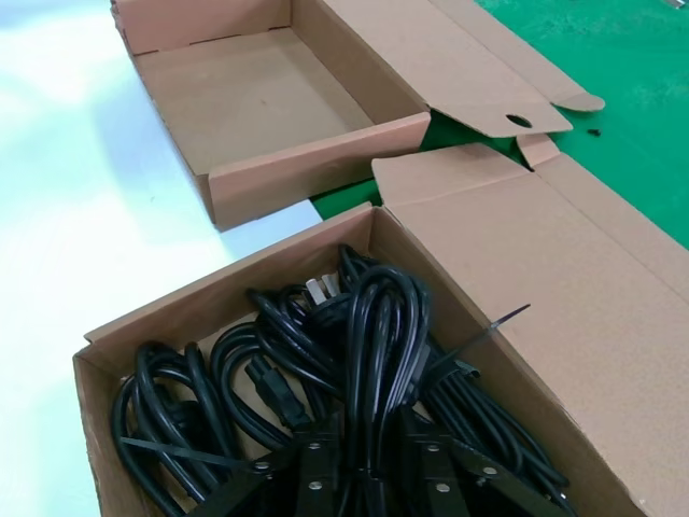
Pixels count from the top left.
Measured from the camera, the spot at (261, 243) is 0.31 metres away.
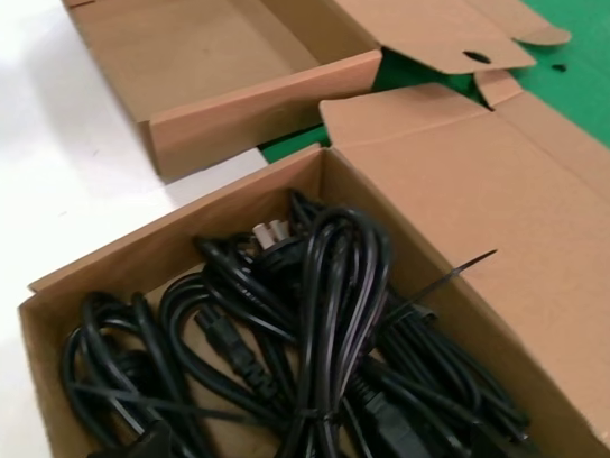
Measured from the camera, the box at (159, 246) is 0.24 metres away.
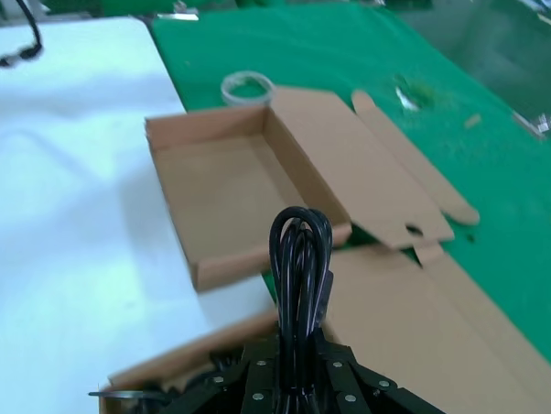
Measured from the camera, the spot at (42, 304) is 0.36 metres away.
